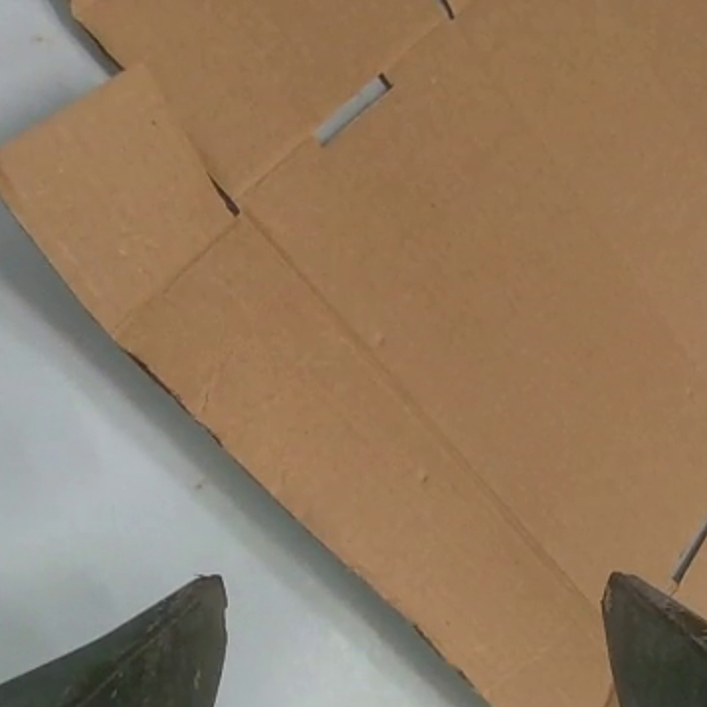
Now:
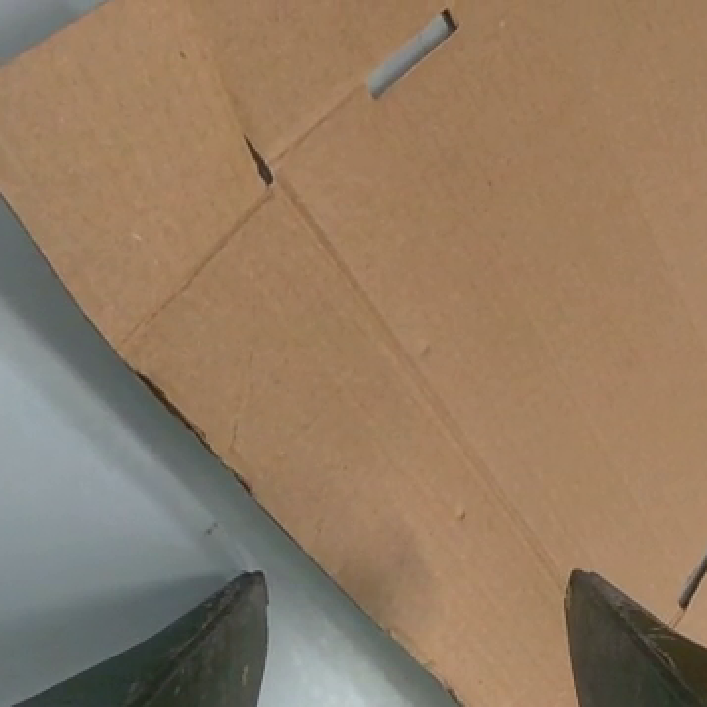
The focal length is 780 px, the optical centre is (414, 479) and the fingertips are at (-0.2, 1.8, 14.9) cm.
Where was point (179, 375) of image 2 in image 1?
[160, 353]
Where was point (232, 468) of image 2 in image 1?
[205, 424]
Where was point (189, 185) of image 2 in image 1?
[165, 215]
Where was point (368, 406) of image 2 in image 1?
[328, 384]
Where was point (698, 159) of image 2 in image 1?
[640, 173]
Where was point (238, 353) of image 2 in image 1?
[210, 339]
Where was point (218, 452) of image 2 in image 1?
[193, 411]
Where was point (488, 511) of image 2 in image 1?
[451, 478]
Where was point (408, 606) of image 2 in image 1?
[371, 549]
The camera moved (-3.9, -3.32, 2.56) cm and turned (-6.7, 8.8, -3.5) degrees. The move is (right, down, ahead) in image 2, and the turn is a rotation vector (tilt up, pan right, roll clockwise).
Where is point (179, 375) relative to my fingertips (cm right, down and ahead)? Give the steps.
In image 1: (160, 353)
Lens distortion: small
With the camera's turn undone = (160, 353) rotated by (6.7, -8.8, 3.5) degrees = (22, 224)
Parallax in x = 22 - 179 = -157 px
Pixels from centre = 22 - 414 = -392 px
Depth = (focal length · move right - pixels from centre · move ahead) / parallax = (780 · (-3.9) - (-392) · 2.56) / (-157) = (-3042 - (-1003.52)) / (-157) = -2038.48 / (-157) = 13.0 cm
Right of the camera = (x - centre x) · depth / focal length = (179 - 414) · 13.0 / 780 = -3.9 cm
Down from the camera = (y - centre y) · depth / focal length = (375 - 479) · 13.0 / 780 = -1.7 cm
Offset = (right, down, depth) - fingertips = (-3.9, -1.7, 13.0) - (-0.2, 1.8, 14.9) = (-3.7, -3.5, -1.9) cm
Between the fingers? no
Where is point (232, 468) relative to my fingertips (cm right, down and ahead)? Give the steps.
In image 1: (205, 424)
Lens distortion: small
With the camera's turn undone = (205, 424) rotated by (6.7, -8.8, 3.5) degrees = (72, 308)
Parallax in x = 72 - 232 = -160 px
Pixels from centre = 72 - 414 = -342 px
Depth = (focal length · move right - pixels from centre · move ahead) / parallax = (780 · (-3.9) - (-342) · 2.56) / (-160) = (-3042 - (-875.52)) / (-160) = -2166.48 / (-160) = 13.5 cm
Right of the camera = (x - centre x) · depth / focal length = (232 - 414) · 13.5 / 780 = -3.1 cm
Down from the camera = (y - centre y) · depth / focal length = (468 - 479) · 13.5 / 780 = -0.2 cm
Offset = (right, down, depth) - fingertips = (-3.1, -0.2, 13.5) - (-0.2, 1.8, 14.9) = (-2.9, -2.0, -1.4) cm
Between the fingers? no
